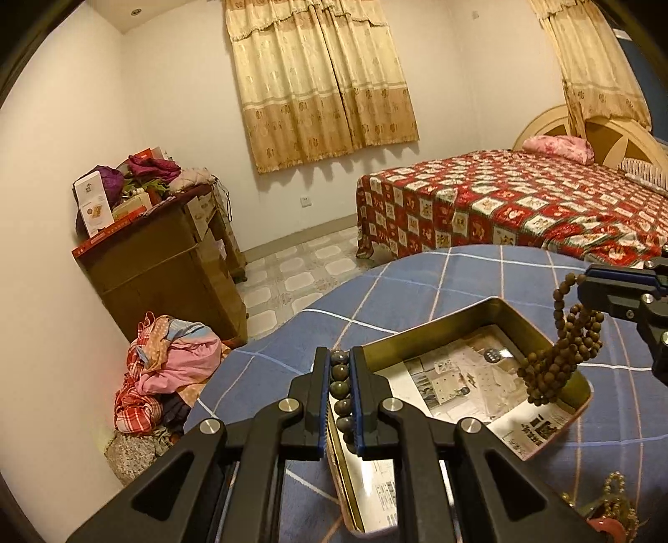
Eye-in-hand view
For the log: distance between the spot at (292, 328) and the blue table at (417, 284)?
A. 18 centimeters
B. 26 centimeters

A.

How far away from the viewer does the red bed at (521, 201) sit?
A. 20 centimeters
B. 55 centimeters
C. 33 centimeters

B.

Kindly provide the distance between the spot at (380, 386) and the red bed at (521, 201).
A. 125 centimeters
B. 73 centimeters

B.

Which sits in front relative to the camera, the open metal tin at (492, 302) or the wooden cabinet at (158, 267)?
A. the open metal tin
B. the wooden cabinet

A.

Judging by depth only, is the blue table at (417, 284) nearer to the viewer than the spot at (395, 79)?
A. No
B. Yes

B.

